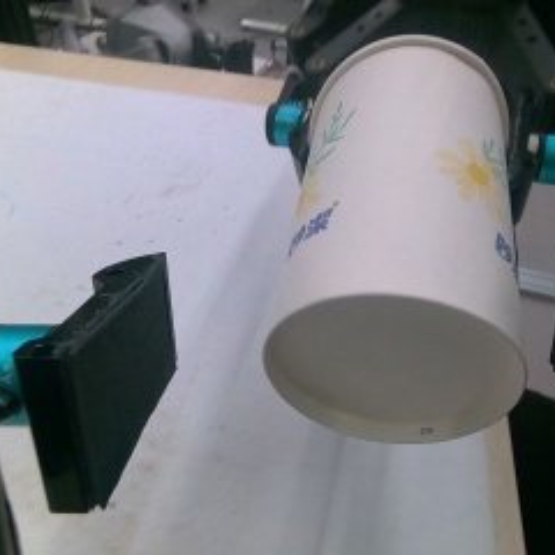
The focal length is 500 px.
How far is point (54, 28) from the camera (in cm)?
228.6
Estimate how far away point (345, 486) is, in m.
0.209
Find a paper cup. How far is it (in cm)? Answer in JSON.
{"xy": [396, 361], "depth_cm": 10.2}
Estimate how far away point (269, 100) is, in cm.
51.0
